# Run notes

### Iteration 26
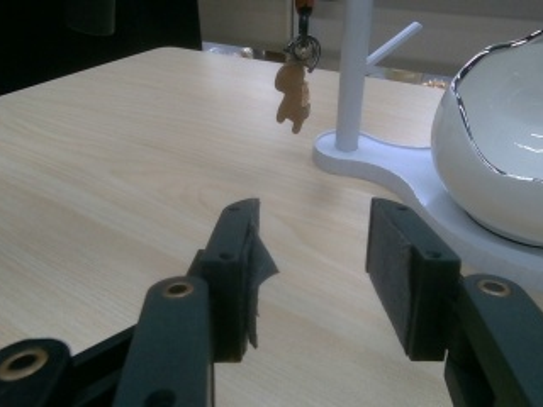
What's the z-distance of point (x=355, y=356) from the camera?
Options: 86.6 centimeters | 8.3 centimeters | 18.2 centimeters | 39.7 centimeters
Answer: 18.2 centimeters

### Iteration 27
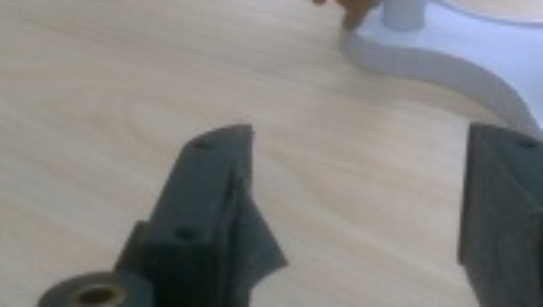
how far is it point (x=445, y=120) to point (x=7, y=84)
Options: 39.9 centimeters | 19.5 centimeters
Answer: 19.5 centimeters
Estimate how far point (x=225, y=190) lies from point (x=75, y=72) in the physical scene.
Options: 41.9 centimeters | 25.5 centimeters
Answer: 25.5 centimeters
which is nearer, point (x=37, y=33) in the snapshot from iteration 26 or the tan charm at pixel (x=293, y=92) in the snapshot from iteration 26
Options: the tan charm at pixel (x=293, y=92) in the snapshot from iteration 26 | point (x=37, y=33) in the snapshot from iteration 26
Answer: the tan charm at pixel (x=293, y=92) in the snapshot from iteration 26
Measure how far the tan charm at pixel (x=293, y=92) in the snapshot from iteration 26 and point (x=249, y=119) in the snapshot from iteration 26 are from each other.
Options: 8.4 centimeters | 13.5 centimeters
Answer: 13.5 centimeters
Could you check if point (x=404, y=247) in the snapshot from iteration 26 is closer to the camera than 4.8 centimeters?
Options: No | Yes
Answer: No
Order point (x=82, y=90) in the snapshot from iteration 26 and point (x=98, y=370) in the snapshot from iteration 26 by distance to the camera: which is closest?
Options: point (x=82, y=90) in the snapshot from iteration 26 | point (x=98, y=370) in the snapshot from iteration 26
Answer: point (x=98, y=370) in the snapshot from iteration 26
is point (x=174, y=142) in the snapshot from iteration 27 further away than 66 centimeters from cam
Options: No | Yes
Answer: No
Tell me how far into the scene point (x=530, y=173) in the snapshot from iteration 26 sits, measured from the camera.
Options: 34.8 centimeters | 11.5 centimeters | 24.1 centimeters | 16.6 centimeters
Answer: 24.1 centimeters
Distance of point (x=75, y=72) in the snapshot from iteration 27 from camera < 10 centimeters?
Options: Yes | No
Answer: No
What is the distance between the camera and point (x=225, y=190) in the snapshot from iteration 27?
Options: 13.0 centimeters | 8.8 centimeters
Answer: 8.8 centimeters
